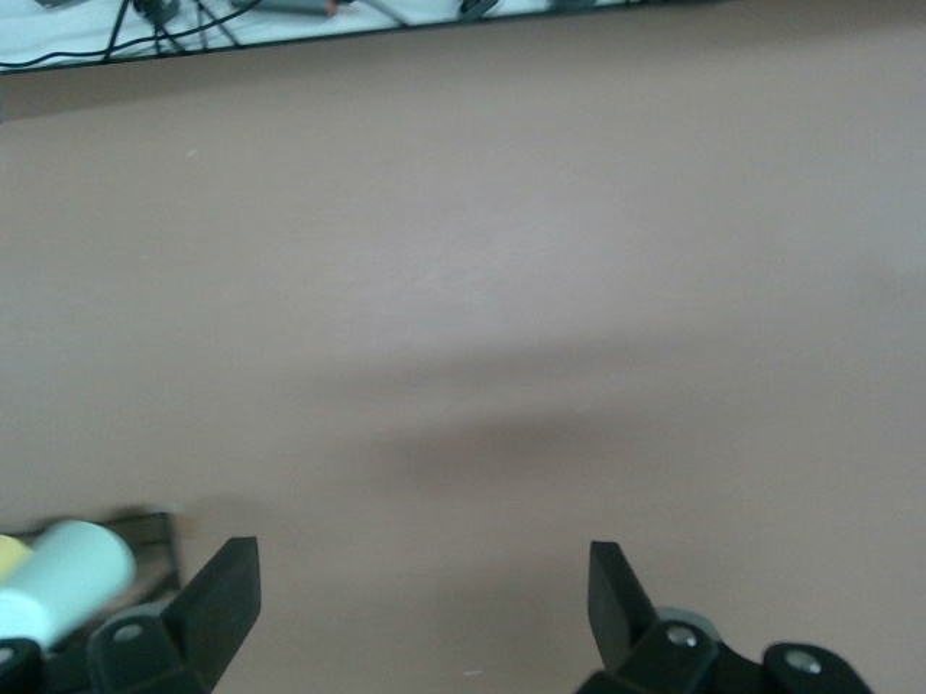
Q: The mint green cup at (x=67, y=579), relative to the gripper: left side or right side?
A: Left!
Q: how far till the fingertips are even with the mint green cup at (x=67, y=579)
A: Roughly 25.8 cm.
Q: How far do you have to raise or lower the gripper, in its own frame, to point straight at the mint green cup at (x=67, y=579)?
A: Down 15.1 cm.
